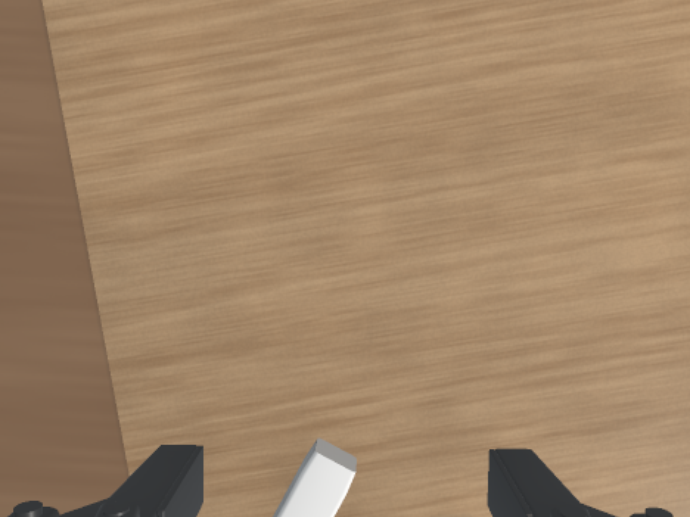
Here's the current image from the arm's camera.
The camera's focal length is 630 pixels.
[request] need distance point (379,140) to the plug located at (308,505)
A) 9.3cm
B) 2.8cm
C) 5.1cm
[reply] A
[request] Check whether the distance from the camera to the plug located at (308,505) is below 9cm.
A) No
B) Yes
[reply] A
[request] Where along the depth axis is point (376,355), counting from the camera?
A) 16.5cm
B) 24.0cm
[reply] A
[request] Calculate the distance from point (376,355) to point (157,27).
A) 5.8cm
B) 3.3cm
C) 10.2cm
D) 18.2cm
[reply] C
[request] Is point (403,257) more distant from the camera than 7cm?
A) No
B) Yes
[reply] B
